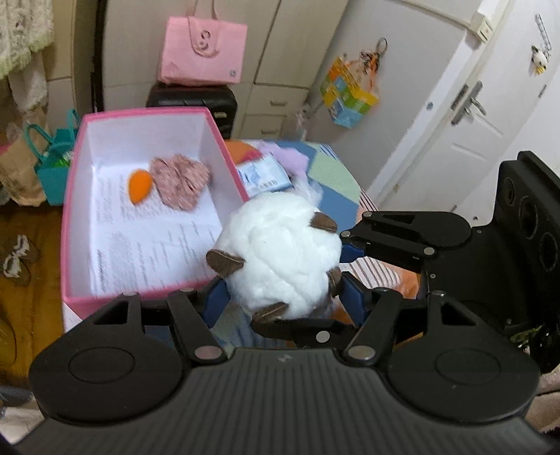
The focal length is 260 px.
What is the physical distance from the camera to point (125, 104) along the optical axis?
2.886 feet

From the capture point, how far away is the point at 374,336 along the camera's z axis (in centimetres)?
6.5

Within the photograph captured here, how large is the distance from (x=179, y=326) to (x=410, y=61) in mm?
1037

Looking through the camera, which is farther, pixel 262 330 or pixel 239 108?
pixel 239 108

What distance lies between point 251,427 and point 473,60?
41.63 inches

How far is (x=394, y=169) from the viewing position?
98.2 cm

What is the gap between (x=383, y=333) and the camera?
0.066 metres

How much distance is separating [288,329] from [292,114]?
136.3 cm

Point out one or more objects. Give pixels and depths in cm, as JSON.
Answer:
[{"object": "white plush", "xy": [280, 256], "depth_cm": 12.9}]

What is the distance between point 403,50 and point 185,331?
1.076 meters

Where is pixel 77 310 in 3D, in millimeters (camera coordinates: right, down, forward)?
(-171, 79, 157)

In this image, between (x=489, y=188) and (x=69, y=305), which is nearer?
(x=69, y=305)

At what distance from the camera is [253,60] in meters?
1.013

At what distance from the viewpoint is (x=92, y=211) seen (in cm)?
30.1

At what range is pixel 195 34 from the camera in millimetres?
735

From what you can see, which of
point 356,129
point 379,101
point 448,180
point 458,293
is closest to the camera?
point 458,293

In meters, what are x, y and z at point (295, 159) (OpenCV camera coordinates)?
(0.025, -0.107, 0.488)

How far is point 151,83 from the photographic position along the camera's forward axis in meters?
0.872
